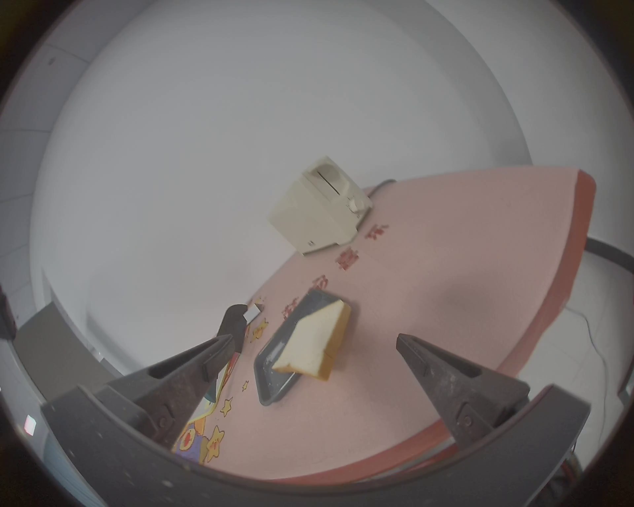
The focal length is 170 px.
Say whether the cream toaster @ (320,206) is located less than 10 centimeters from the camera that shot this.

nope

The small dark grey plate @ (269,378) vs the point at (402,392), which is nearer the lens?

the point at (402,392)

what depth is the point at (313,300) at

25.8 centimeters

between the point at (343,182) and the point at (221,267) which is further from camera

the point at (221,267)

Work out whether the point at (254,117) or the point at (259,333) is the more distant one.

the point at (254,117)

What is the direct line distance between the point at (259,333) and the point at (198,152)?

63.5 centimeters

